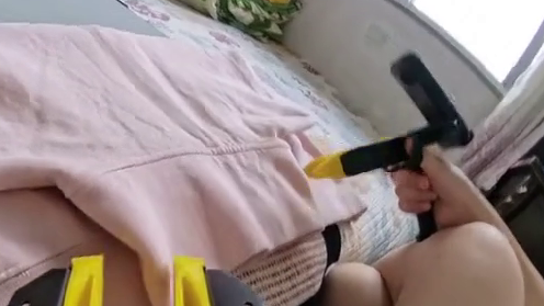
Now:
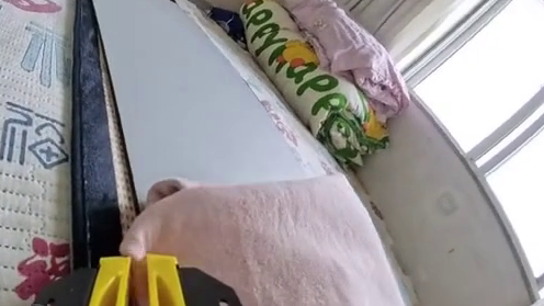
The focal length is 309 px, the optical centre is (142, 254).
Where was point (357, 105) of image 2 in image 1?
out of view
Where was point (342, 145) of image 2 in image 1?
[249, 19]
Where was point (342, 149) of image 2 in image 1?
[252, 23]
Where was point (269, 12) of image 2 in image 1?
out of view
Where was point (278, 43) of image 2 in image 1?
out of view
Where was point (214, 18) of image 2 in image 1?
out of view
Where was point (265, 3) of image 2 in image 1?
out of view
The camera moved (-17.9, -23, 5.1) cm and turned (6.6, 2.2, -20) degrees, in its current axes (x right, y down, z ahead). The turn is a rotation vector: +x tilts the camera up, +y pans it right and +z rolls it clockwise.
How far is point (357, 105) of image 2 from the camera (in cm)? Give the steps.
Same point in image 1: out of view, so can't triangulate
Estimated depth ≈ 112.1 cm
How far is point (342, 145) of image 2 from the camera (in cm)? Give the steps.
Same point in image 1: (249, 19)
Lens distortion: too large to triangulate
Estimated depth ≈ 130.9 cm
